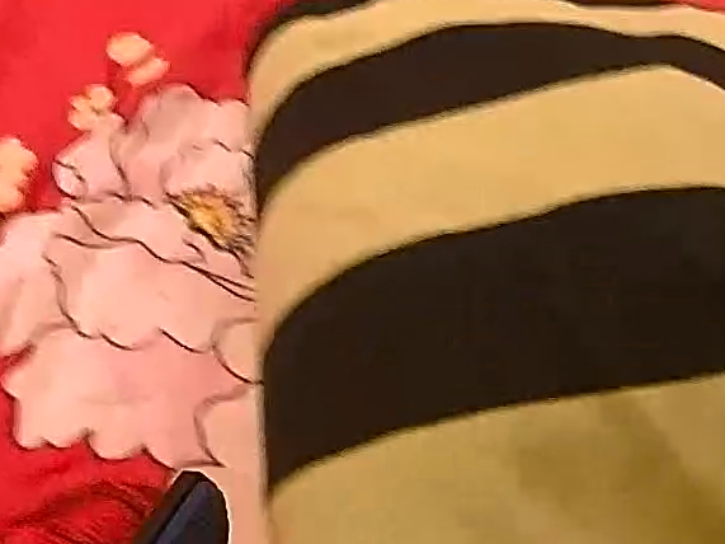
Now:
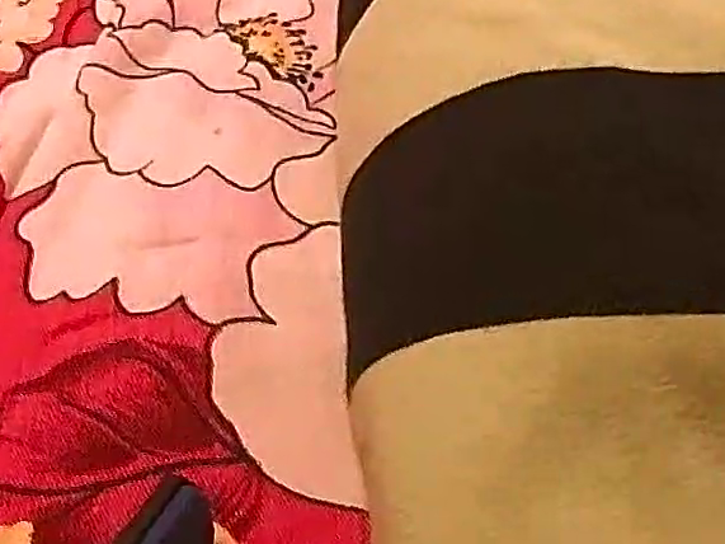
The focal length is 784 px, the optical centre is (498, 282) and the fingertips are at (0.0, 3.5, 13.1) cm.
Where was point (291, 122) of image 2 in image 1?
[230, 289]
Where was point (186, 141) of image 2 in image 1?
[141, 307]
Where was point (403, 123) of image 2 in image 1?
[313, 291]
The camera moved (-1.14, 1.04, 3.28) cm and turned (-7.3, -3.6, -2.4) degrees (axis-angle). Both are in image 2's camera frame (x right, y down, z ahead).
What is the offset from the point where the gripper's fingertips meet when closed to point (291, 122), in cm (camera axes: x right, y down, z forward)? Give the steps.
Same point in image 1: (230, 289)
Lens distortion: too large to triangulate
Depth ≈ 18.4 cm
Right of the camera ≈ -5.1 cm
Down from the camera ≈ -3.9 cm
From the fingertips = (right, down, depth) - fingertips = (-5.1, -3.9, 18.4) - (0.0, 3.5, 13.1) = (-5.1, -7.4, 5.3) cm
Between the fingers? no
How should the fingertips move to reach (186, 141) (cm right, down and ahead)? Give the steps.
Same point in image 1: (141, 307)
Lens distortion: too large to triangulate
Depth ≈ 17.5 cm
Right of the camera ≈ -7.5 cm
Down from the camera ≈ -3.4 cm
From the fingertips = (right, down, depth) - fingertips = (-7.5, -3.4, 17.5) - (0.0, 3.5, 13.1) = (-7.5, -6.9, 4.4) cm
Between the fingers? no
